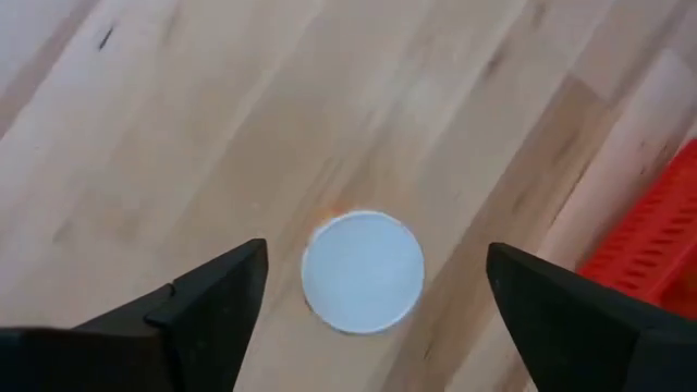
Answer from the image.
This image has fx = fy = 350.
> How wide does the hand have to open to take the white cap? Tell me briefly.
The breadth of the white cap is about 4.5 centimetres.
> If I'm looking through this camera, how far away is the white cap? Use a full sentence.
The distance from the camera to the white cap comes out to 12.7 centimetres.
